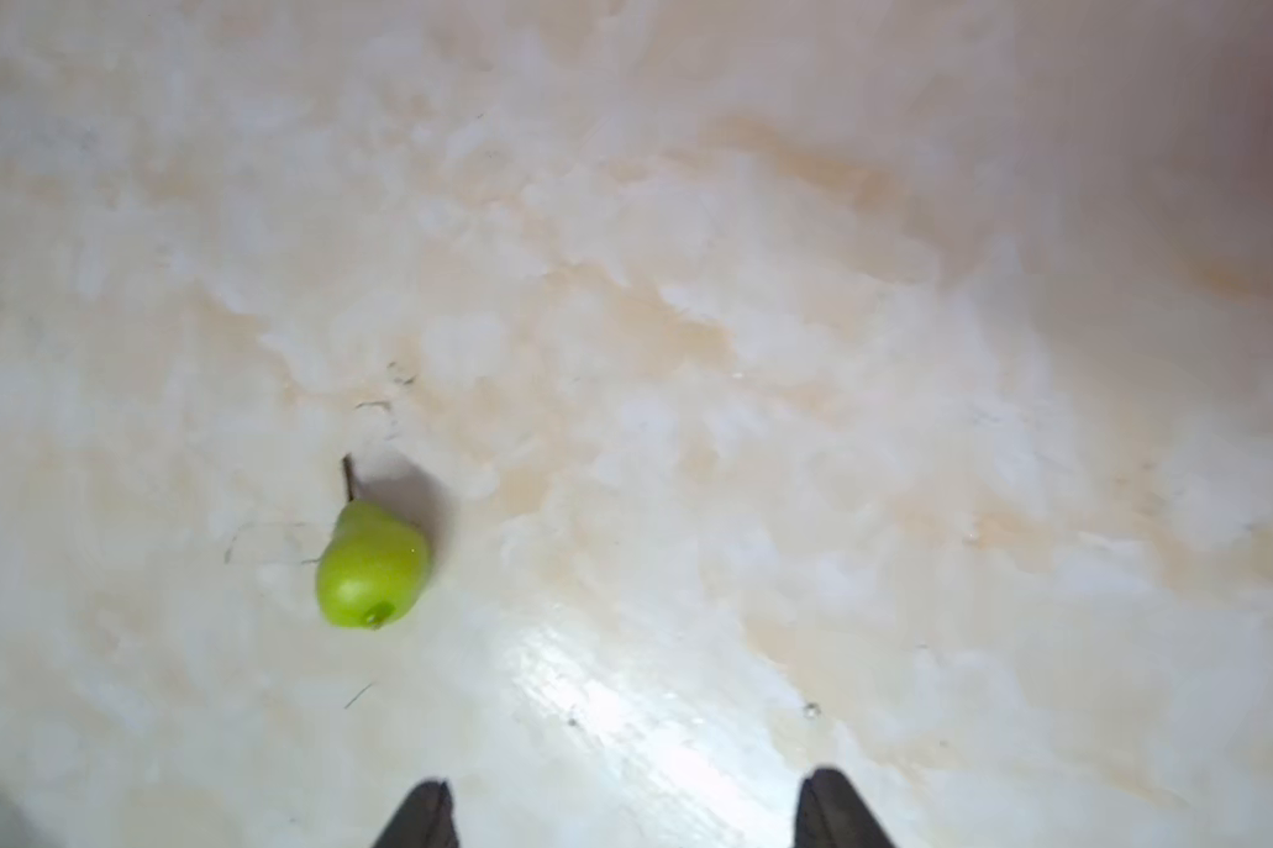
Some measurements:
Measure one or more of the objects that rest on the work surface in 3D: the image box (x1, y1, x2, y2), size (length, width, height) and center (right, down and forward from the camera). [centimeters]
1. green pear: [316, 499, 431, 628]; [2.9, 2.3, 2.8]; [-6.9, 3.4, 23.5] cm

